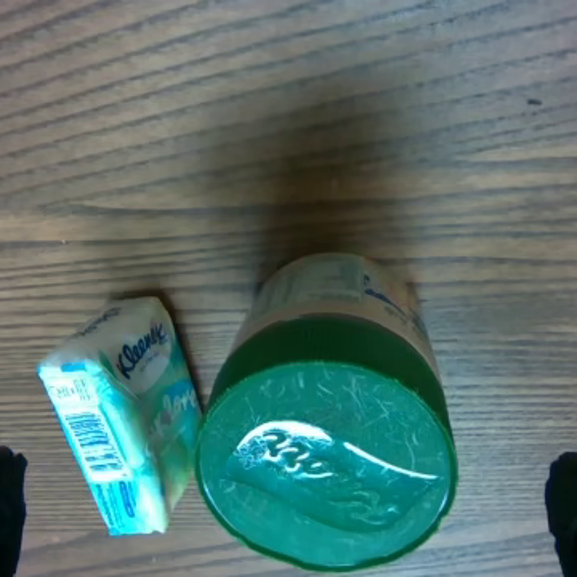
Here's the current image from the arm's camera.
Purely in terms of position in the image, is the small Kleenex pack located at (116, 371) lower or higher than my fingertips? Higher
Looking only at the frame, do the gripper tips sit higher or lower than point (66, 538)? Higher
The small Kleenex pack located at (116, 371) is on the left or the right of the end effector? left
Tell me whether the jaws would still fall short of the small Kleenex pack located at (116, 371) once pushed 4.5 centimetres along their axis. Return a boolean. True
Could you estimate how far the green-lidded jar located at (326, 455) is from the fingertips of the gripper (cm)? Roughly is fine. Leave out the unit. 3
